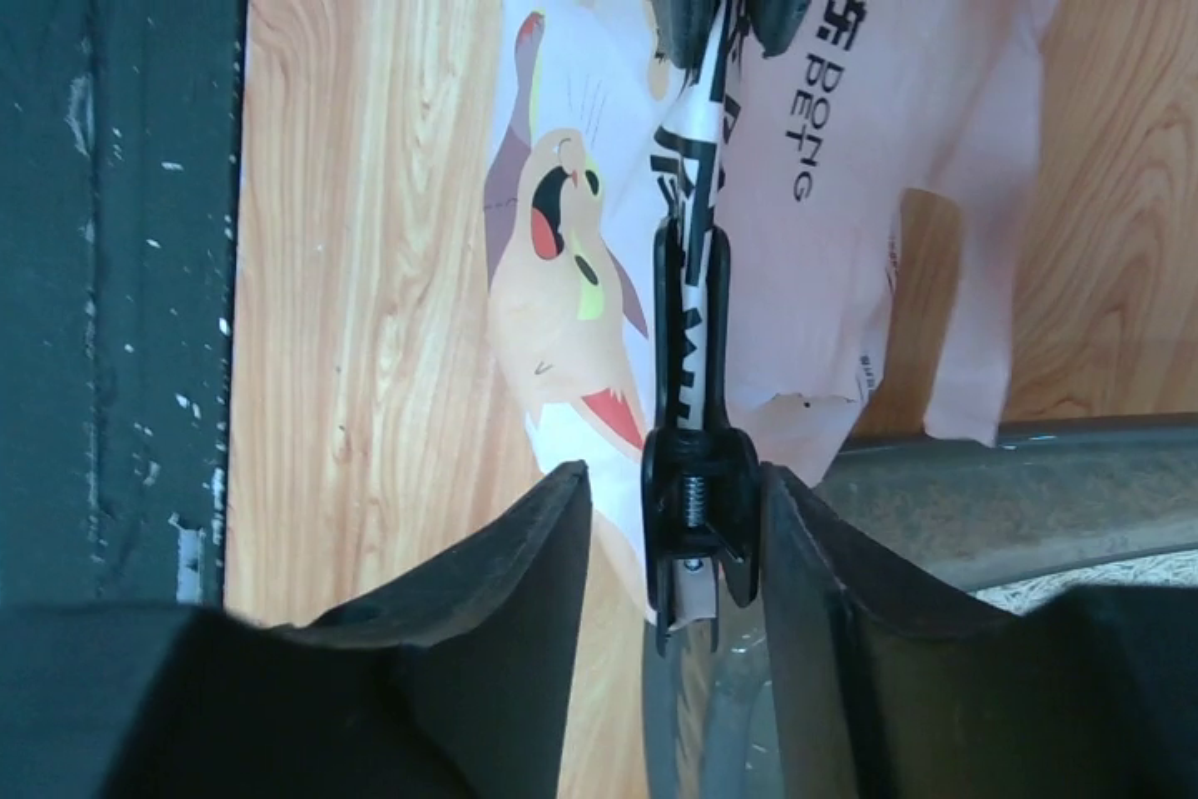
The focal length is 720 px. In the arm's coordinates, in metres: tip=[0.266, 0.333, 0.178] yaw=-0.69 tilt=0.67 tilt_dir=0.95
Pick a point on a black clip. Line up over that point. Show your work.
Black clip: pixel (701, 481)
Going straight down, the gripper lands at: (643, 481)
Offset right in the picture ≈ 0.012 m
Offset up in the picture ≈ 0.002 m
Picture right, in the arm's axes = (cos(yaw), sin(yaw)) = (cos(-0.69), sin(-0.69)) = (0.771, -0.637)
Picture up, in the arm's axes = (-sin(yaw), cos(yaw)) = (0.637, 0.771)
Move = offset right × picture right + offset up × picture up = 0.012 × (0.771, -0.637) + 0.002 × (0.637, 0.771) = (0.011, -0.006) m
Goal = tip + move = (0.266, 0.333) + (0.011, -0.006) = (0.277, 0.327) m
Length of the move = √(0.011² + (-0.006)²) = 0.013 m
Lined up already (within 0.02 m)? 0.013 < 0.02, so yes
